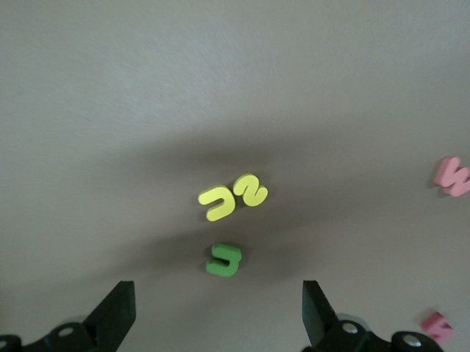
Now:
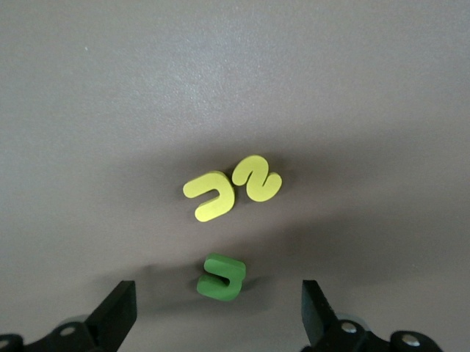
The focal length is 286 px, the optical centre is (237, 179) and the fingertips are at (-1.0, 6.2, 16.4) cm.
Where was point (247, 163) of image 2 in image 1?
[244, 180]
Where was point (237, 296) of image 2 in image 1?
[235, 272]
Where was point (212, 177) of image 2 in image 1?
[219, 190]
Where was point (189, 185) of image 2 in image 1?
[203, 196]
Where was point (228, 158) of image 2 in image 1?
[230, 174]
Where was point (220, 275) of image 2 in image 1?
[222, 258]
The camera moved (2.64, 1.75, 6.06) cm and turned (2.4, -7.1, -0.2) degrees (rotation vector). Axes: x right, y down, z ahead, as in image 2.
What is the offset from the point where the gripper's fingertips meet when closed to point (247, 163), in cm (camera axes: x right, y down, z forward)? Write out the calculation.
In image 1: (244, 180)
Lens distortion: small
Corrected for the turn = (244, 180) rotated by (-2.4, 7.1, 0.2) degrees = (280, 192)
Disparity in x = 280 − 247 = 33 px
Pixels from centre = 280 − 237 = 43 px
Depth = (focal length × move right − pixels from centre × move ahead) ÷ disparity = (286 × 2.64 − 43 × 6.06) ÷ 33 = (755.04 − 260.58) ÷ 33 = 494.46 ÷ 33 = 15.0 cm
Right of the camera = (x − centre x) × depth ÷ focal length = (247 − 237) × 15.0 ÷ 286 = 0.5 cm
Down from the camera = (y − centre y) × depth ÷ focal length = (163 − 179) × 15.0 ÷ 286 = -0.8 cm
Offset = (right, down, depth) − fingertips = (0.5, -0.8, 15.0) − (-1.0, 6.2, 16.4) = (1.5, -7.0, -1.4) cm
Would closing now pinch that exact spot? no
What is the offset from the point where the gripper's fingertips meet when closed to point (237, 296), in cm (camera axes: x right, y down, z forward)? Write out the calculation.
In image 1: (235, 272)
Lens distortion: small
Corrected for the turn = (235, 272) rotated by (-2.4, 7.1, 0.2) degrees = (270, 286)
Disparity in x = 270 − 237 = 33 px
Pixels from centre = 270 − 237 = 33 px
Depth = (focal length × move right − pixels from centre × move ahead) ÷ disparity = (286 × 2.64 − 33 × 6.06) ÷ 33 = (755.04 − 199.98) ÷ 33 = 555.06 ÷ 33 = 16.8 cm
Right of the camera = (x − centre x) × depth ÷ focal length = (237 − 237) × 16.8 ÷ 286 = 0.0 cm
Down from the camera = (y − centre y) × depth ÷ focal length = (296 − 179) × 16.8 ÷ 286 = 6.9 cm
Offset = (right, down, depth) − fingertips = (0.0, 6.9, 16.8) − (-1.0, 6.2, 16.4) = (1.0, 0.7, 0.4) cm
Would closing now pinch that exact spot? yes
